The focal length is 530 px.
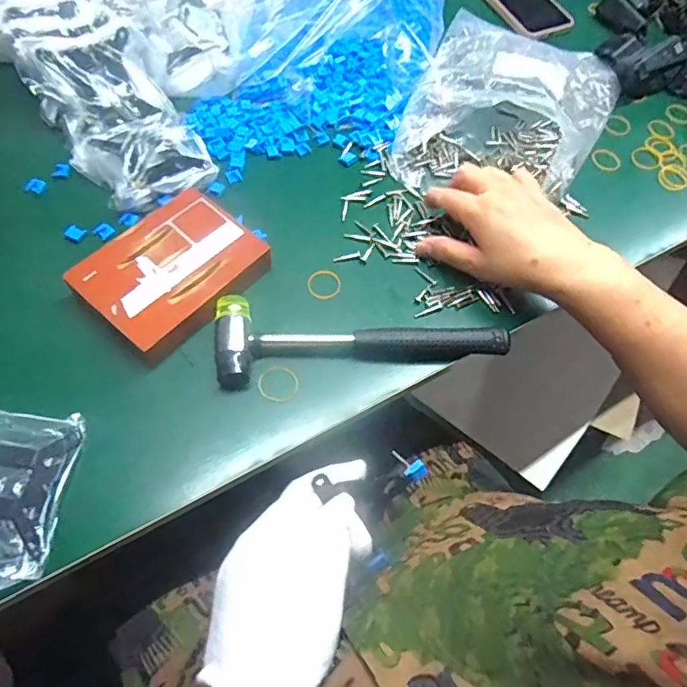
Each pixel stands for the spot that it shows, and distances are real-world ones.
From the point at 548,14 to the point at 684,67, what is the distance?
0.180m

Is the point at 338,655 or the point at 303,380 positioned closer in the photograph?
the point at 338,655

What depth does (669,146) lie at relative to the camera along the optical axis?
0.594 metres

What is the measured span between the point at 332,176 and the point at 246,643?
0.420 m

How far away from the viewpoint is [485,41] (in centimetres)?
63.3

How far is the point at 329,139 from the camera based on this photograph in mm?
555

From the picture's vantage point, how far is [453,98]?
54.5 cm

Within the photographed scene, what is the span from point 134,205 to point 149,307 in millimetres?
122

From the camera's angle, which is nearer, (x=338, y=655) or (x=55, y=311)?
(x=338, y=655)

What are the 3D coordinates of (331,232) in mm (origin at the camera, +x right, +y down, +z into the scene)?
(-11, -106, 505)

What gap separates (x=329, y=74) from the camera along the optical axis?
596mm

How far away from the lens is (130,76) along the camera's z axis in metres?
0.517

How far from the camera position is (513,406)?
0.808 m

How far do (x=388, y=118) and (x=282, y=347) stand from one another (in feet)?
0.967

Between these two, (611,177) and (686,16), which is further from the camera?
(686,16)

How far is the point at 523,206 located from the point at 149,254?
314mm

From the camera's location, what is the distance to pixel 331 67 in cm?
60.1

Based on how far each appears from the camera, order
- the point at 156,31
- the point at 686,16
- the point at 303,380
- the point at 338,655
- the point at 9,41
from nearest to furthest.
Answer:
the point at 338,655, the point at 303,380, the point at 9,41, the point at 156,31, the point at 686,16

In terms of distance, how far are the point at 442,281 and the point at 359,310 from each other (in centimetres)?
8.3

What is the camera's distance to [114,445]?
0.397m

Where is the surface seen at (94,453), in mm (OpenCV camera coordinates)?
(-185, 82, 391)

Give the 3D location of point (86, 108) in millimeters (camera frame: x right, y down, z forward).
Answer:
(-248, -227, 508)

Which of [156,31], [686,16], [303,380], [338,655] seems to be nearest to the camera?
[338,655]
